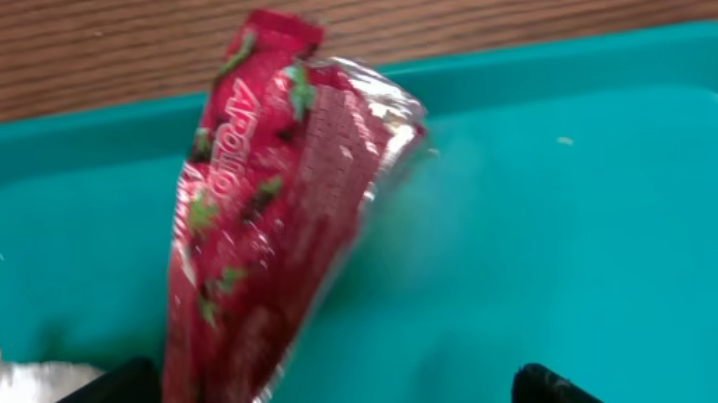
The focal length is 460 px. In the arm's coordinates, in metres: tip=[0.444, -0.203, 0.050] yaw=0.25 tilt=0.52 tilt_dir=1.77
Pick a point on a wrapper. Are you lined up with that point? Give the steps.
Wrapper: at (311, 130)
Where the gripper would land: (330, 337)
Offset right in the image: about -0.006 m
Offset up in the image: about 0.059 m
Image right, in the arm's axes = (cos(yaw), sin(yaw)) = (cos(0.25), sin(0.25)) = (0.969, 0.247)
Image up, in the arm's axes = (-sin(yaw), cos(yaw)) = (-0.247, 0.969)
Move = offset right * image right + offset up * image up = -0.006 * (0.969, 0.247) + 0.059 * (-0.247, 0.969) = (-0.020, 0.056) m
Target = tip + move = (0.444, -0.203) + (-0.020, 0.056) = (0.424, -0.147) m
Length of the move = sqrt((-0.020)^2 + 0.056^2) = 0.059 m
Lined up (within 0.02 m)? 0.059 >= 0.02, so no
